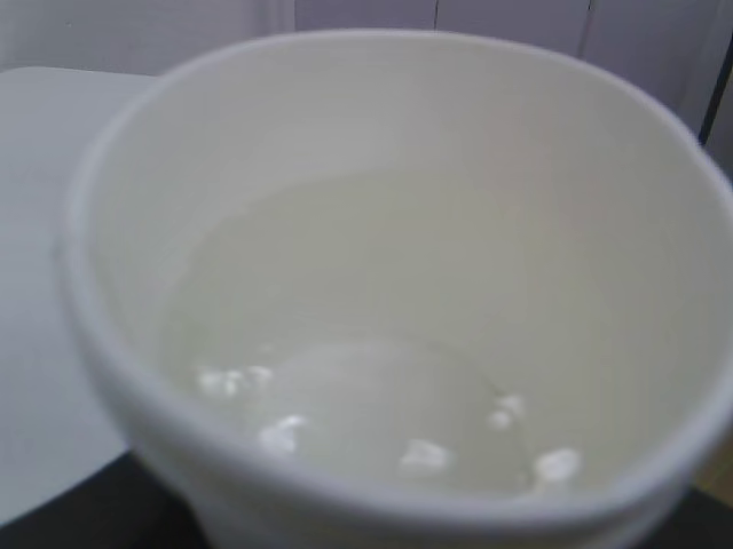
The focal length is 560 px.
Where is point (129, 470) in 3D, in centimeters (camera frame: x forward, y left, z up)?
(7.9, 3.3, -3.0)

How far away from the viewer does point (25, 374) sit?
0.25 m

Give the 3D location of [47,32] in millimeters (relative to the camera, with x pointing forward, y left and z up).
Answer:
(611, 343, 240)

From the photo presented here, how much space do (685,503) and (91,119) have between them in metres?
0.53

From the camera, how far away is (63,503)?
7.0 centimetres

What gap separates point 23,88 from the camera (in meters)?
0.55

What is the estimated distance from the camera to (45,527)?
6.5 centimetres

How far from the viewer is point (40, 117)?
49.3 cm

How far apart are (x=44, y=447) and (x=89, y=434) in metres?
0.02

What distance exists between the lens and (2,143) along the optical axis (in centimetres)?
44.7

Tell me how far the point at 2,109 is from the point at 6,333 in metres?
0.32

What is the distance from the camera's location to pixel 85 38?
632 mm

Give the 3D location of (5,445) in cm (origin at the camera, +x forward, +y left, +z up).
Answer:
(22.4, 14.3, -7.5)

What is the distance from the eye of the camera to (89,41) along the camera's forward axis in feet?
2.08

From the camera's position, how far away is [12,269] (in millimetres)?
317
